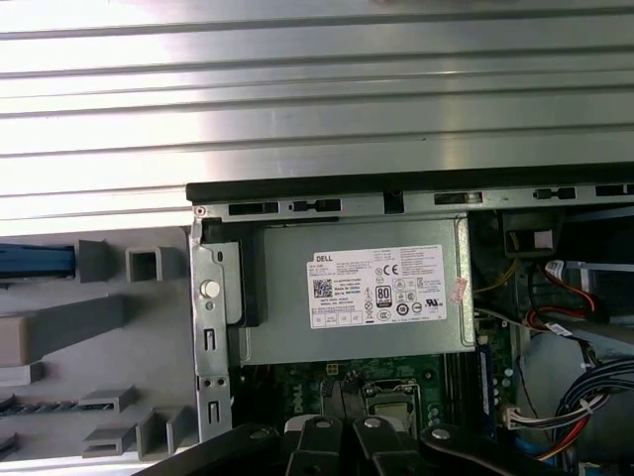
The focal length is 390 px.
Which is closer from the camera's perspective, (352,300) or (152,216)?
(352,300)

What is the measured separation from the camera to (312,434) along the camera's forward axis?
0.10m

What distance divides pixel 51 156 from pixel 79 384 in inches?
8.65

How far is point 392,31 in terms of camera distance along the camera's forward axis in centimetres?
38.6

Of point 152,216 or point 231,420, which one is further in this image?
point 152,216

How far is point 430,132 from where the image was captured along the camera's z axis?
1.262ft

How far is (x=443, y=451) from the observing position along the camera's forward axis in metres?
0.09

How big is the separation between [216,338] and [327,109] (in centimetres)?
26.1

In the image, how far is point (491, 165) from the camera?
15.12 inches

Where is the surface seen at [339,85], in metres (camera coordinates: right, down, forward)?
(0.022, -0.154, 0.384)

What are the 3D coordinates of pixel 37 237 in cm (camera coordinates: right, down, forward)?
(-26.8, -0.5, 37.1)

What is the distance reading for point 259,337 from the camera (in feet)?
0.72

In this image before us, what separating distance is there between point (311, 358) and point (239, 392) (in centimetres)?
4.8

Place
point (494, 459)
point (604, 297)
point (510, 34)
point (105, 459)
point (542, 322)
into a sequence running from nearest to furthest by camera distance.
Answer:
1. point (494, 459)
2. point (604, 297)
3. point (542, 322)
4. point (105, 459)
5. point (510, 34)

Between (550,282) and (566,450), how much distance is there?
5.36 inches

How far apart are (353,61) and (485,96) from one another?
13.6 cm

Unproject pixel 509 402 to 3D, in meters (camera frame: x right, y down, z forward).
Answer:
(0.176, 0.146, 0.356)

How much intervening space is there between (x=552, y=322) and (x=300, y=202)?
0.22 meters

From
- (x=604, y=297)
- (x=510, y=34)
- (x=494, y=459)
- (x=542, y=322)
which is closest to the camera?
(x=494, y=459)

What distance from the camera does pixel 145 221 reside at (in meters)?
0.38

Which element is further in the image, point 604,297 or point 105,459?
point 105,459

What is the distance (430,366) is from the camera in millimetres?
360

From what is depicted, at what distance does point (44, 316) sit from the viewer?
0.25 meters
